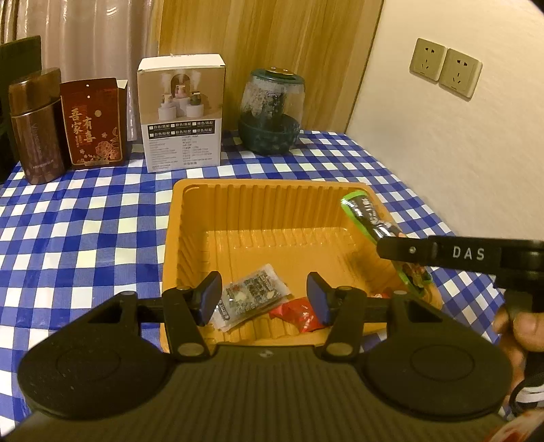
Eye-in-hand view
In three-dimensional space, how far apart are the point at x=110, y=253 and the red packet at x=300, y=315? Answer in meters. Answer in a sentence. The point at x=110, y=253 and the red packet at x=300, y=315 sit about 0.234 m from each other.
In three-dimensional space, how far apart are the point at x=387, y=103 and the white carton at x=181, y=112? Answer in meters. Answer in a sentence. The point at x=387, y=103 and the white carton at x=181, y=112 sit about 0.477 m from each other.
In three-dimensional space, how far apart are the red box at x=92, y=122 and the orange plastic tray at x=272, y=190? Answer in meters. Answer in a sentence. The red box at x=92, y=122 and the orange plastic tray at x=272, y=190 sit about 0.320 m from each other.
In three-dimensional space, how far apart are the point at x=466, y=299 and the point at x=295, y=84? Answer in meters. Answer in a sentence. The point at x=466, y=299 and the point at x=295, y=84 sit about 0.468 m from each other.
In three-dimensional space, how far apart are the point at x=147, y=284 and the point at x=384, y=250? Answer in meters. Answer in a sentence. The point at x=147, y=284 and the point at x=384, y=250 sit about 0.242 m from each other.
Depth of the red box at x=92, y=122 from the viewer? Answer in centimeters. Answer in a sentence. The range from the camera to the red box at x=92, y=122 is 32.9 cm.
